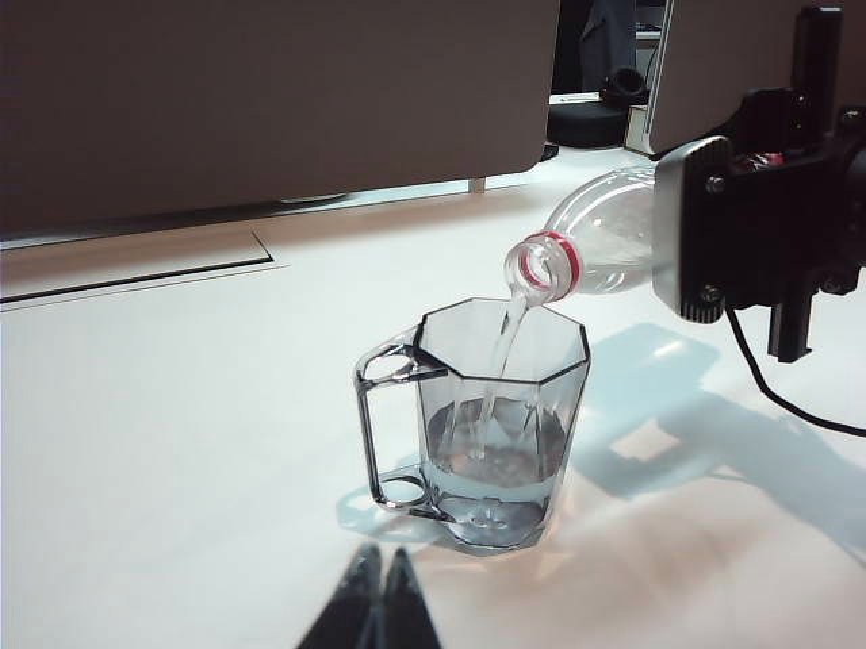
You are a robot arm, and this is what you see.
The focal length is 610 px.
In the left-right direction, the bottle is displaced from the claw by 0.080 m right.
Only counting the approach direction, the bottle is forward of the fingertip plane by 0.217 m.
